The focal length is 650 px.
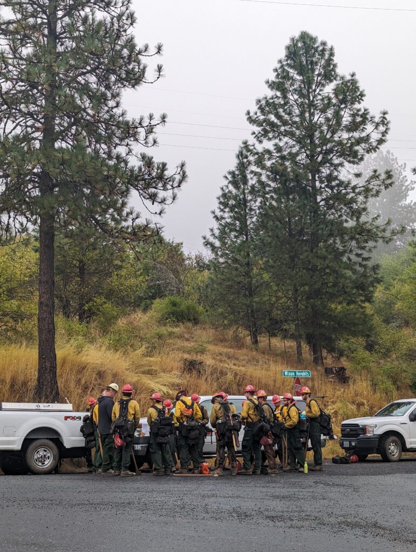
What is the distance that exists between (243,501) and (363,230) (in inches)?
783

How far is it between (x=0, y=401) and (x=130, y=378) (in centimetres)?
403

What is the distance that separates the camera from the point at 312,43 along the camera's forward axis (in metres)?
28.8

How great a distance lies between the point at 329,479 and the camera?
12.9m

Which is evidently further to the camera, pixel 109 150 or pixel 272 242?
pixel 272 242

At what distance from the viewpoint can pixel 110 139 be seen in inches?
696

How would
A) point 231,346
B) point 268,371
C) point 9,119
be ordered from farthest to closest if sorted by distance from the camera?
point 231,346 > point 268,371 > point 9,119

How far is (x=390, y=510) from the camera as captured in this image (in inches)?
365

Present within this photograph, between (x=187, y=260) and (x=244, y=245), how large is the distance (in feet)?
42.6

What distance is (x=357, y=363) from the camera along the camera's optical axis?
2844 centimetres

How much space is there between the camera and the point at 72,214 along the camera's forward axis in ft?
52.8

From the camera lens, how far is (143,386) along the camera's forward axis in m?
20.2

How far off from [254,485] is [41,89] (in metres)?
11.1

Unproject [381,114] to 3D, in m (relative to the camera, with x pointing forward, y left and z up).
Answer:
(27.94, -7.43, 6.94)

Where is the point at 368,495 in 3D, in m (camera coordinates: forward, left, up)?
(10.73, -2.64, -3.60)

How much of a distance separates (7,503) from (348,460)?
10494 mm

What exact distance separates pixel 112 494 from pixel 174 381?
11.6m

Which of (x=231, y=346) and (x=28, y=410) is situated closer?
(x=28, y=410)

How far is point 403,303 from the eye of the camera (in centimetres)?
3047

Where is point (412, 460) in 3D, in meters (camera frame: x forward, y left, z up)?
(18.09, -5.67, -5.12)

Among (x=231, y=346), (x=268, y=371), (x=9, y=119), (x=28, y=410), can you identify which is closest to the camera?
(x=28, y=410)

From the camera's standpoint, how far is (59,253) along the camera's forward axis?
26703mm

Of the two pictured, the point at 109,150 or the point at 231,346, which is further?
the point at 231,346
